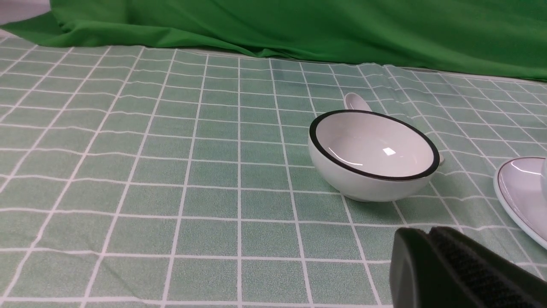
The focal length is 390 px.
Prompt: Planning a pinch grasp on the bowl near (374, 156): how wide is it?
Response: It's about 11.1 centimeters across.

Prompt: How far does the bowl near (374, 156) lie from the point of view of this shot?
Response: 37.1 centimeters, roughly.

